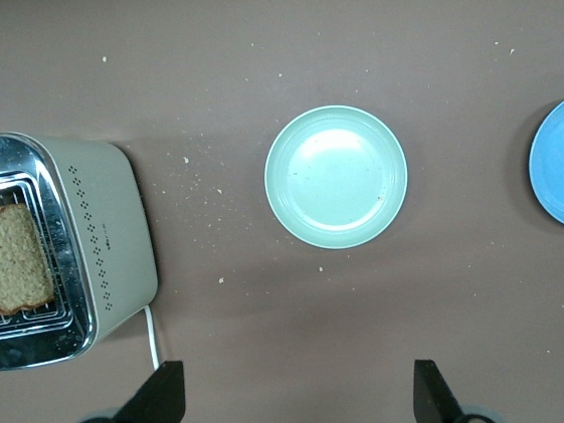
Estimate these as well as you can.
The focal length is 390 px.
(1) For the plate located at (x=336, y=164), the stationary target, which direction must the browned bread slice be moved horizontally in the image?
Solution: Right.
(2) Quick one: in the image, is the browned bread slice down or up from the plate located at (x=336, y=164)?
Solution: Down.
